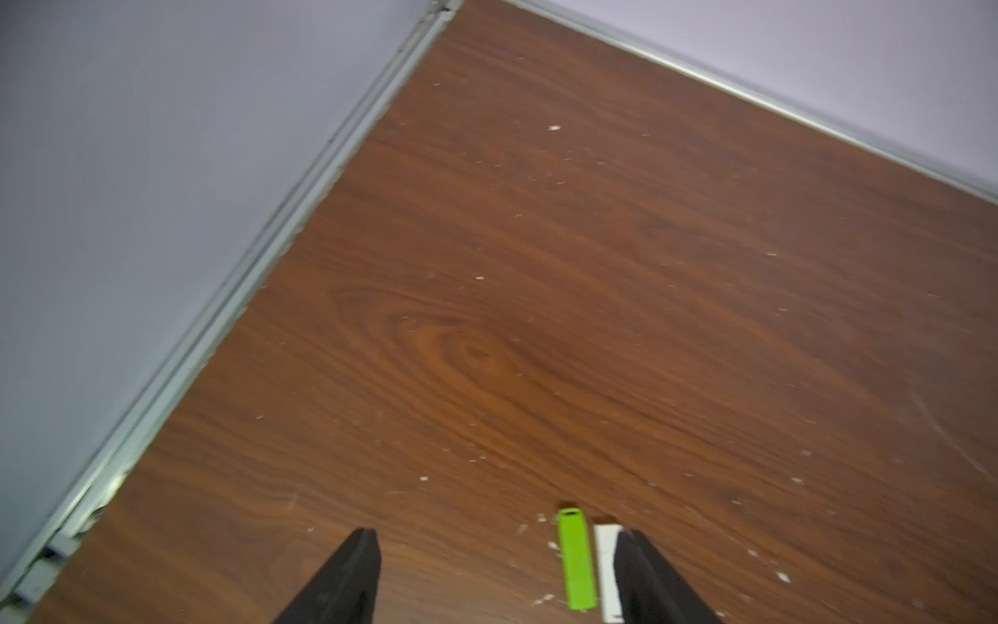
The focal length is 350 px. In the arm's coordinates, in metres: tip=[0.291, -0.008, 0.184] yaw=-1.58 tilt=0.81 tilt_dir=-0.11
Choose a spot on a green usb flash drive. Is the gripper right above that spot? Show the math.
Green usb flash drive: at (580, 583)
Going straight down, the gripper lands at: (476, 486)
Error right in the picture: about 0.072 m
Error up in the picture: about -0.057 m
Picture right, in the arm's axes = (cos(yaw), sin(yaw)) = (cos(-1.58), sin(-1.58)) = (-0.009, -1.000)
Picture up, in the arm's axes = (-sin(yaw), cos(yaw)) = (1.000, -0.009)
Move = error right * picture right + error up * picture up = 0.072 * (-0.009, -1.000) + (-0.057) * (1.000, -0.009) = (-0.058, -0.071) m
Goal = tip + move = (0.291, -0.008) + (-0.058, -0.071) = (0.233, -0.079) m
Length of the move = sqrt((-0.058)^2 + (-0.071)^2) = 0.092 m
Lined up (within 0.02 m)? 0.092 >= 0.02, so no
